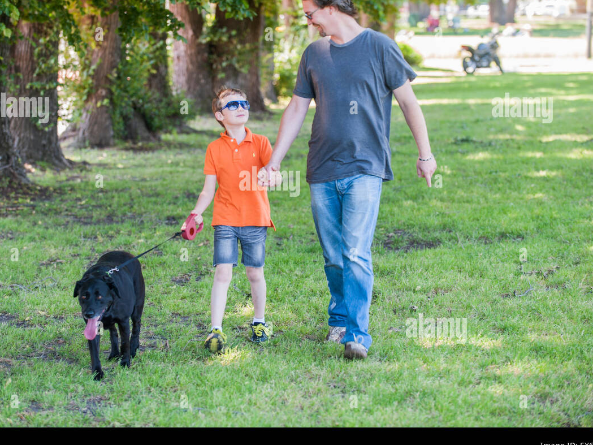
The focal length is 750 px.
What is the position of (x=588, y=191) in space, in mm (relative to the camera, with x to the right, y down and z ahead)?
(3541, -373, 9253)

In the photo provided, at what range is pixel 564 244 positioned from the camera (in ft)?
23.1

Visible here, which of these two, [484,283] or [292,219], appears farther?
[292,219]

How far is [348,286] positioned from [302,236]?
3219 millimetres

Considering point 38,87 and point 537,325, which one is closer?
point 537,325

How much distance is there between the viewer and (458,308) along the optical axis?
5492 mm

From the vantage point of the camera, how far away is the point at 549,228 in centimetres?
764

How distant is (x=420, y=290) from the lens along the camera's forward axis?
591cm

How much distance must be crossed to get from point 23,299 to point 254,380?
246 centimetres

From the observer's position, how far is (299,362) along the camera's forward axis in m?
4.49

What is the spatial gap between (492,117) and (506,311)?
1332 centimetres

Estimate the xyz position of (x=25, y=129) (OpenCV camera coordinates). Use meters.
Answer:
(-4.32, -1.48, 11.79)

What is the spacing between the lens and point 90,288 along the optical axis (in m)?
4.06

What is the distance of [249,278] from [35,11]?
5778 mm

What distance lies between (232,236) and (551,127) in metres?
12.3

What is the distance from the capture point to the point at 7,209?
29.7ft

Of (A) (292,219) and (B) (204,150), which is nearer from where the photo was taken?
(A) (292,219)

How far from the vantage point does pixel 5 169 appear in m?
10.1

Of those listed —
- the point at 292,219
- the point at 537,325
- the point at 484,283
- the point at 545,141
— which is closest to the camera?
the point at 537,325

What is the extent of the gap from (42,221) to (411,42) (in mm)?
47245

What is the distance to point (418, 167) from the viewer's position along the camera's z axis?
460cm

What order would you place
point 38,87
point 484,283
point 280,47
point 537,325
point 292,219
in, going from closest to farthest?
point 537,325 → point 484,283 → point 292,219 → point 38,87 → point 280,47

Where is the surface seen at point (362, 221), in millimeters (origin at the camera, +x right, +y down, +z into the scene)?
(392, -4, 4483)
